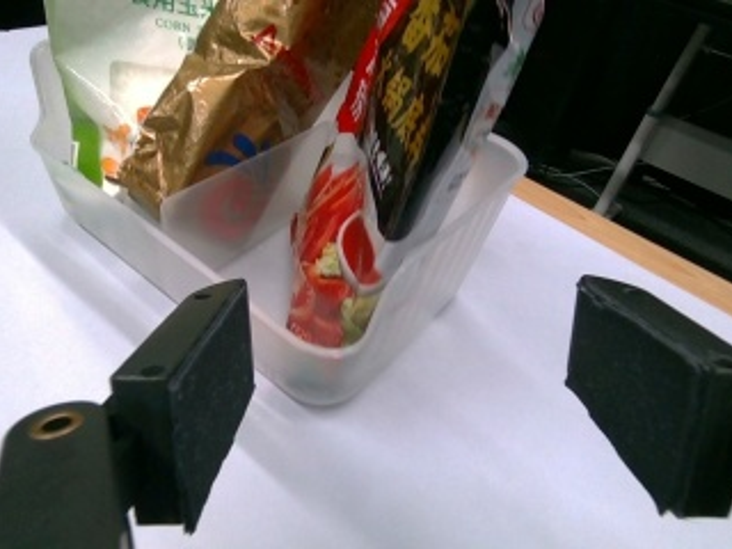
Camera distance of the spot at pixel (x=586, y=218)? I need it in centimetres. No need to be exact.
42 cm.
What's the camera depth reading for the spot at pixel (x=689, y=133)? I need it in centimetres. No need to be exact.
141 cm.
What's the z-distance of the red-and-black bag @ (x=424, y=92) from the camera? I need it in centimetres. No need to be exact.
16 cm.
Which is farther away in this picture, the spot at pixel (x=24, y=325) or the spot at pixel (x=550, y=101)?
The spot at pixel (x=550, y=101).
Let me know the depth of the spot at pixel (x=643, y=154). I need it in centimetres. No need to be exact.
150 cm.
